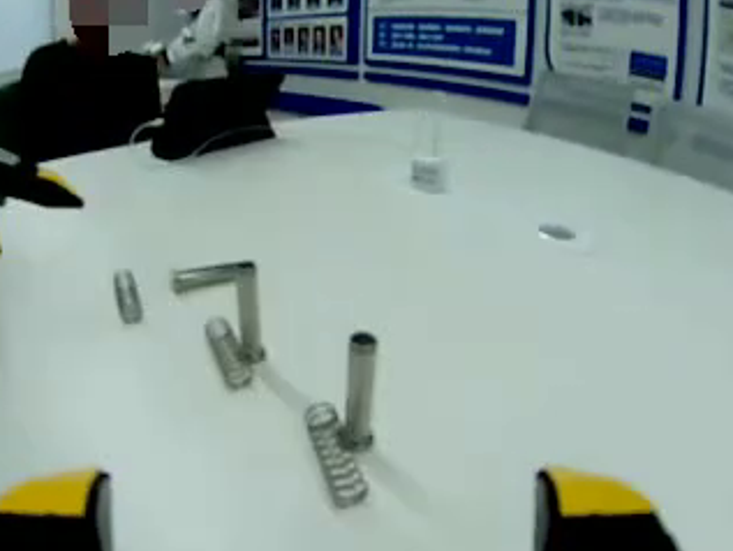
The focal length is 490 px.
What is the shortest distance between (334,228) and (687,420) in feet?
1.10

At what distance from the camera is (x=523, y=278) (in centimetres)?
37.6

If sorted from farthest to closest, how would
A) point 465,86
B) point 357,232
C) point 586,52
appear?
point 465,86 → point 586,52 → point 357,232

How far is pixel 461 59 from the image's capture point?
92.82 inches

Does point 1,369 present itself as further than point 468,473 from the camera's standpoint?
Yes

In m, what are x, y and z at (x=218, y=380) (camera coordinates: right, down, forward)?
(-0.078, 0.057, 0.247)

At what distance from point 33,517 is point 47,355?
0.20 meters

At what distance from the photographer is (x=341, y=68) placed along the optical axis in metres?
3.03

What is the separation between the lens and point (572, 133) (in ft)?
6.00

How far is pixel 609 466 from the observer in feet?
0.66

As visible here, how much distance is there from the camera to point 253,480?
0.622 feet

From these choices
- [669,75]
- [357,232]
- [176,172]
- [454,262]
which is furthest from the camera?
[669,75]

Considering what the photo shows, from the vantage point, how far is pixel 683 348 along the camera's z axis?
11.34 inches

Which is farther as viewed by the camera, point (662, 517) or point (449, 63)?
point (449, 63)

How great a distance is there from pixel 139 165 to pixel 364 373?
599 mm

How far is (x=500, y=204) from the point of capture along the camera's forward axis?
1.771 ft

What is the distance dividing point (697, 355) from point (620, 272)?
0.423 feet

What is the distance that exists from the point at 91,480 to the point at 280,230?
0.35m

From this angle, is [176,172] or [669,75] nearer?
[176,172]

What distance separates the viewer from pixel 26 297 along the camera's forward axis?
0.30 meters

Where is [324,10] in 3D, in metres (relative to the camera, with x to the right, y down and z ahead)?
(-0.258, -1.803, 2.964)

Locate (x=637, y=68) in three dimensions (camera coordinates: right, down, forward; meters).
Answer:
(1.175, -0.853, 1.710)

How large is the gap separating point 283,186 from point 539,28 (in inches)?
78.21
